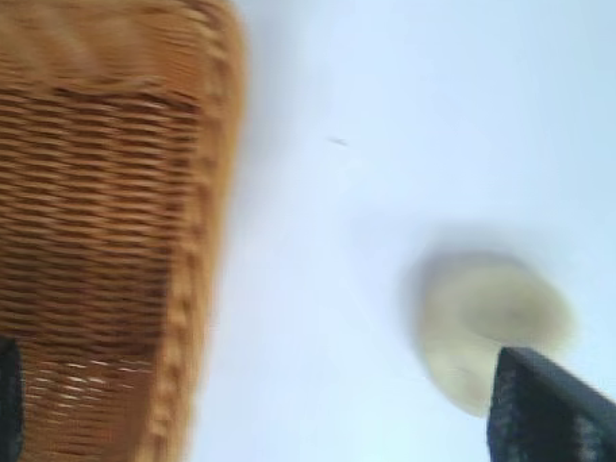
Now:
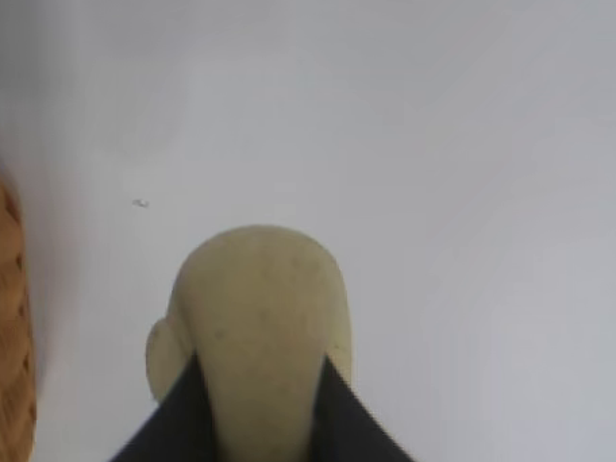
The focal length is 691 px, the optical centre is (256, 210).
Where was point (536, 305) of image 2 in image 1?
out of view
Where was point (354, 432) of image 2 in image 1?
on the gripper
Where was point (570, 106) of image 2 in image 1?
out of view
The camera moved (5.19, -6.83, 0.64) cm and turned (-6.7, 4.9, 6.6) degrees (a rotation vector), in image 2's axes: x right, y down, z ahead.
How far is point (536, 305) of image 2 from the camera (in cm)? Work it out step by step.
Match in image 1: out of view, so can't triangulate
Depth ≈ 29.7 cm
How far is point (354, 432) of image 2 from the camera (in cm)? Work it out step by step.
Match in image 1: it moves with the camera, so can't triangulate
Depth ≈ 8.8 cm
